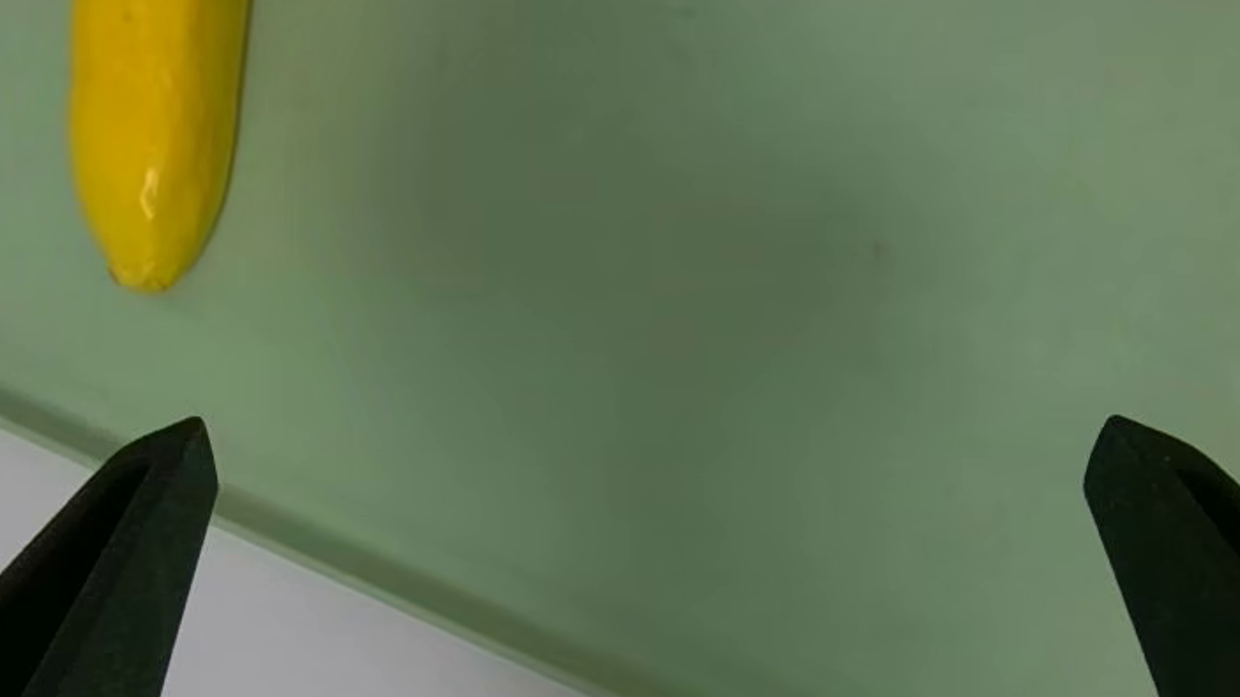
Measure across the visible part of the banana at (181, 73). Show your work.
Real size: about 3.8 cm
Opposite edges: (72, 58), (243, 82)
Apparent size = sqrt((243 - 72)^2 + (82 - 58)^2) = 173 px
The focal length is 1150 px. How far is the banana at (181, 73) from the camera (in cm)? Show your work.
Distance = focal length * real size / apparent size = 1150 * 3.8 / 173 = 25.3 cm
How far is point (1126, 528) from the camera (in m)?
0.109
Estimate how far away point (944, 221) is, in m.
0.247
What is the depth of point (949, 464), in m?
0.249
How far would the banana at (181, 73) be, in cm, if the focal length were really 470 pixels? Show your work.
Distance = focal length * real size / apparent size = 470 * 3.8 / 173 = 10.3 cm
